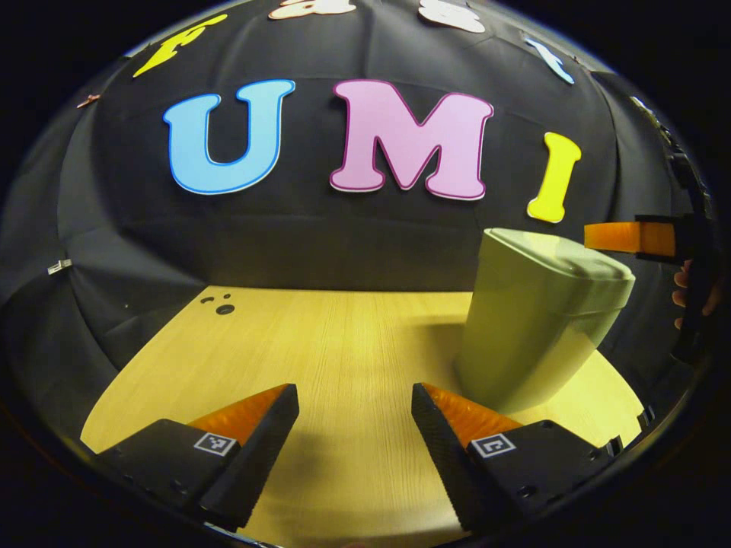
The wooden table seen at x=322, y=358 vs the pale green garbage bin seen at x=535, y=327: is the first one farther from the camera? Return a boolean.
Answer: true
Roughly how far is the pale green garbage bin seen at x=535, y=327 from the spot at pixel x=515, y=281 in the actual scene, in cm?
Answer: 6.1
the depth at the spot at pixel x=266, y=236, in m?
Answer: 0.556
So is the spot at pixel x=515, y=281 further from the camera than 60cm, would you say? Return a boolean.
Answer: false
